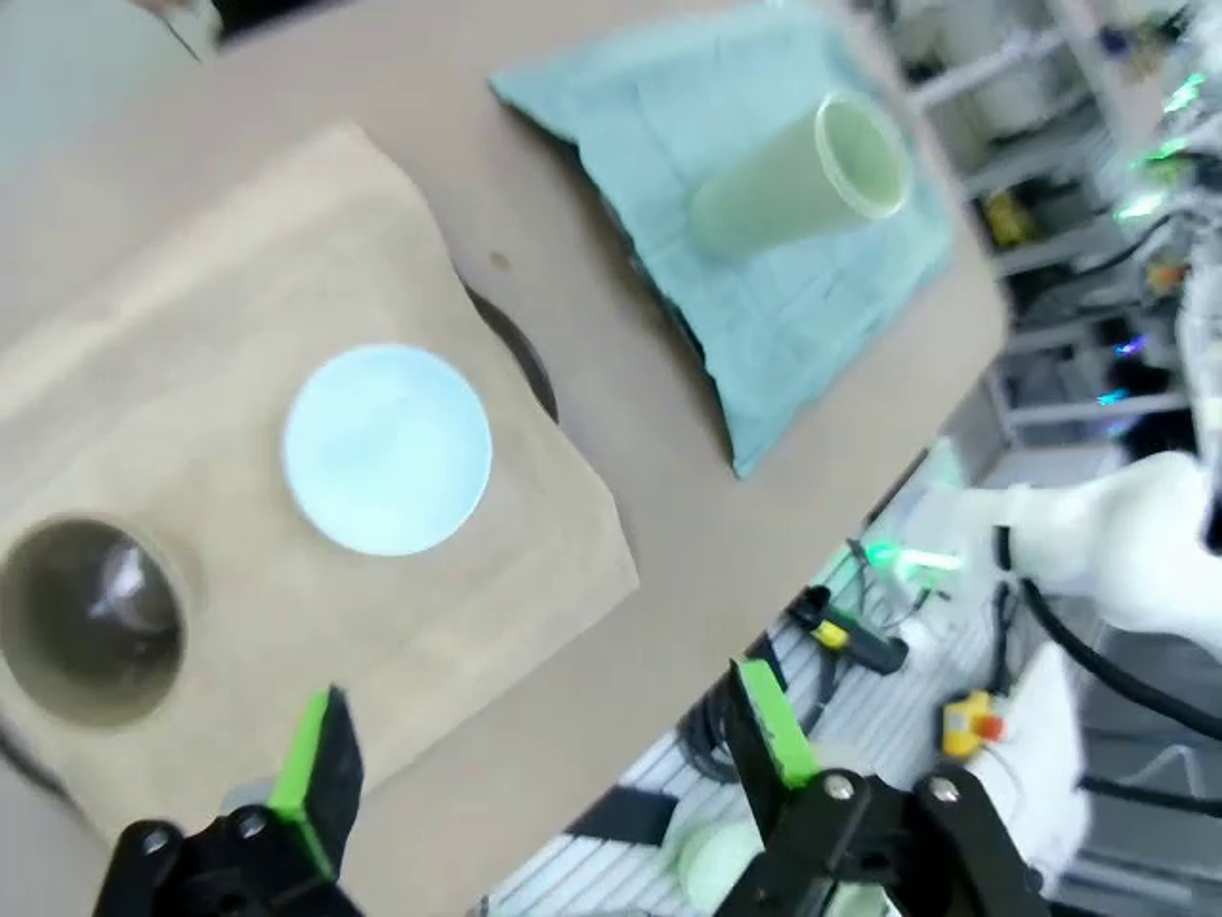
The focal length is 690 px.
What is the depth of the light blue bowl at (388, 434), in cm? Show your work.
True size: about 11.4 cm
Edge pixels: (387, 344), (387, 554)
Size in pixels = 554 - 344 = 210 px
Depth = focal length * true size / size in pixels = 690 * 11.4 / 210 = 37.5 cm
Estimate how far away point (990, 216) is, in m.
1.92
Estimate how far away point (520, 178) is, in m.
0.46
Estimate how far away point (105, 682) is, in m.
0.26
